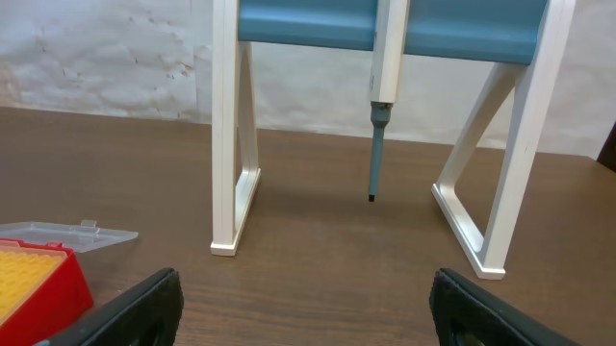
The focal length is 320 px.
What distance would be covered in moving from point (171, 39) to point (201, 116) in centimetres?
14.6

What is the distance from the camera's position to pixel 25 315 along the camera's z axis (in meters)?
0.210

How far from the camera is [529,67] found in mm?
271

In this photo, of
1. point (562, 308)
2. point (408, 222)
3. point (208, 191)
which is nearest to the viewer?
point (562, 308)

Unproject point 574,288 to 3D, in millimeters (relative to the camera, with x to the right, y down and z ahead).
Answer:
(280, 118, 327)

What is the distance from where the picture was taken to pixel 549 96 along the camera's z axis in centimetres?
27.1

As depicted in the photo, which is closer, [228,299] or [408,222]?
[228,299]

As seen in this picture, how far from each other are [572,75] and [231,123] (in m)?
0.637

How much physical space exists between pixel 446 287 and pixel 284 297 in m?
0.232

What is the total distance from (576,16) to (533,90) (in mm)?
416

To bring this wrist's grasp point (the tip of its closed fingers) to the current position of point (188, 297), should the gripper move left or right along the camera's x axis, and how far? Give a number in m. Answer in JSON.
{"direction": "left", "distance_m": 0.108}

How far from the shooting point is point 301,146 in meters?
0.575

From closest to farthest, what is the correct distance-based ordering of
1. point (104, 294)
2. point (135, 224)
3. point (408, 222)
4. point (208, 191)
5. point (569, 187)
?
point (104, 294)
point (135, 224)
point (408, 222)
point (208, 191)
point (569, 187)

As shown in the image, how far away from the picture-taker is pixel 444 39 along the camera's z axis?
0.872ft

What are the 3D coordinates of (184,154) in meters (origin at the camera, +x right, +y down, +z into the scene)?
(-0.201, -0.036, 0.518)

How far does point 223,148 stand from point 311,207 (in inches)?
6.33

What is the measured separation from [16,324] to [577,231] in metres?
0.585

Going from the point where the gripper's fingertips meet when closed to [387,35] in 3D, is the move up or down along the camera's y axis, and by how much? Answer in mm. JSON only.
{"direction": "up", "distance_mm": 149}

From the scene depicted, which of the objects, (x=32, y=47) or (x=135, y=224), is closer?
(x=135, y=224)

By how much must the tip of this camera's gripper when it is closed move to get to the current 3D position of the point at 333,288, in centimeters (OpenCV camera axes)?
(2.6, 7.6, 21.0)

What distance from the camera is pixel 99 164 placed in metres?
0.473

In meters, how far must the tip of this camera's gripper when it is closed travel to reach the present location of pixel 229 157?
0.224

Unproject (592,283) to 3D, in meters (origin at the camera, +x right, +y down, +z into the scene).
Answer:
(0.307, 0.115, 0.336)

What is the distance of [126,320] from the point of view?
0.070 meters

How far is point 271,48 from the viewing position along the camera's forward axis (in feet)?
1.857

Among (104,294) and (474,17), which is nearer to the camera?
(474,17)

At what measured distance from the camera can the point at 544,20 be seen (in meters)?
0.257
